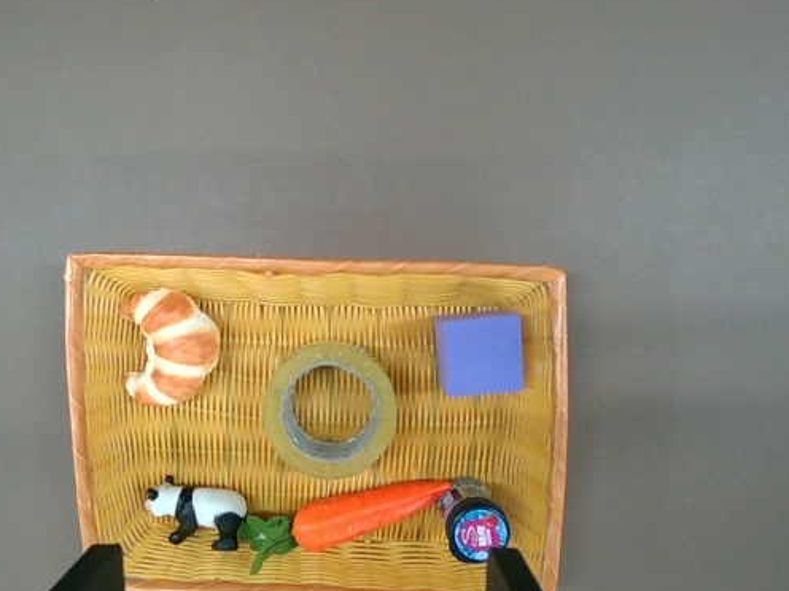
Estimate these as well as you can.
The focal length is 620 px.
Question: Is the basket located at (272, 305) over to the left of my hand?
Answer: yes

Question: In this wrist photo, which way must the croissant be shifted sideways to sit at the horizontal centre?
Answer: right

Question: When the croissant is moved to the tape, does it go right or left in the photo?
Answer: right

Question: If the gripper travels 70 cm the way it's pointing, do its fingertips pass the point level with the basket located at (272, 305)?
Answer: yes

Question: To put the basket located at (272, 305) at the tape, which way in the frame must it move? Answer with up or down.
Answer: down

